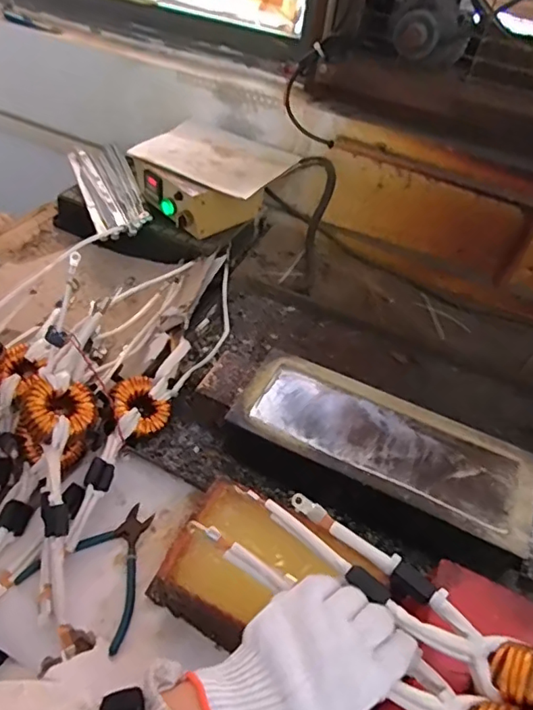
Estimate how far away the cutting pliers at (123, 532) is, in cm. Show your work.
Edges: (137, 504), (111, 656)
Physical size across the line of sight ≈ 16.4 cm
Size in pixels = √((137 - 111)² + (656 - 504)²) = 154 px
Focal length ≈ 540 px
Depth = focal length · physical size / size in pixels = 540 · 16.4 / 154 = 57.5 cm
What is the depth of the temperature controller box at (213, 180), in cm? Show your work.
Edges: (149, 139), (254, 218)
Physical size across the line of sight ≈ 24.3 cm
Size in pixels = √((254 - 149)² + (218 - 139)²) = 131 px
Depth = focal length · physical size / size in pixels = 540 · 24.3 / 131 = 100.2 cm
